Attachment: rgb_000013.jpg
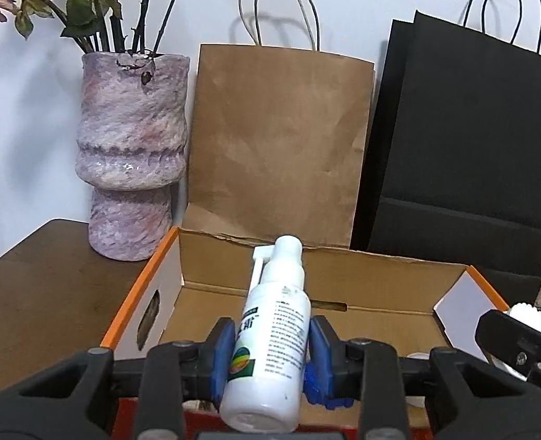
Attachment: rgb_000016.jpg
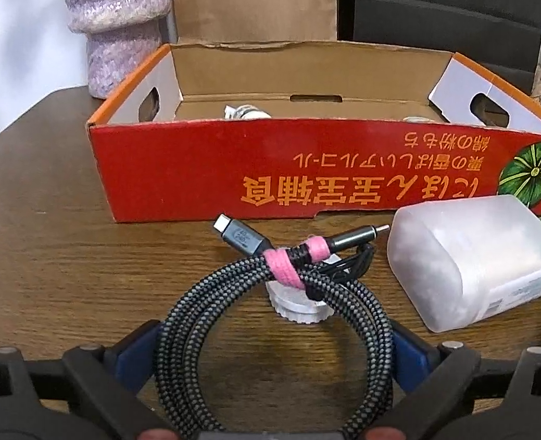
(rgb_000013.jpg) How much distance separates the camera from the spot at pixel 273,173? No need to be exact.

Around 44 centimetres

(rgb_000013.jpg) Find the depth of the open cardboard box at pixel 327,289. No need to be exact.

Around 41 centimetres

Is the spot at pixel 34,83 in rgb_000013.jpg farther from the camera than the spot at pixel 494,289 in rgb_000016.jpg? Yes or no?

Yes

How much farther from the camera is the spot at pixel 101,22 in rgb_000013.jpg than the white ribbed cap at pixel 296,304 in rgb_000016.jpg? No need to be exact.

18 centimetres

